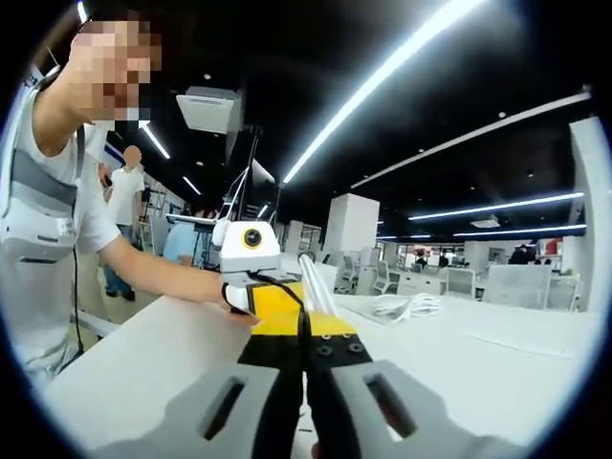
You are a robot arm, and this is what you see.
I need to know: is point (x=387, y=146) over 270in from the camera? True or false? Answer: false
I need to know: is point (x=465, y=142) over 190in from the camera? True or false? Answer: false
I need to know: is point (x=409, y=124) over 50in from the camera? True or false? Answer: true
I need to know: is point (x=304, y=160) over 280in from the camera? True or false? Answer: false
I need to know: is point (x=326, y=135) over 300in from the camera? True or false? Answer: false
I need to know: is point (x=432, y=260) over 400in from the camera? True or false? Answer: false
